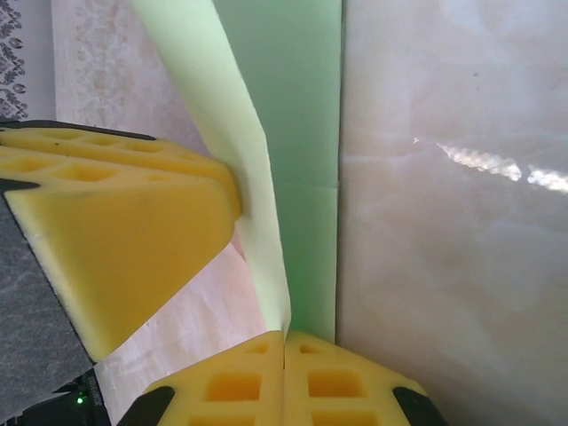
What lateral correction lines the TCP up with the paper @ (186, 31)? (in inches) left: 1.0
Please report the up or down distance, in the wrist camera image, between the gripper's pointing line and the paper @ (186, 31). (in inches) up: 3.0
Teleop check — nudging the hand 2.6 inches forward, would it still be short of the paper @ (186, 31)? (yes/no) no
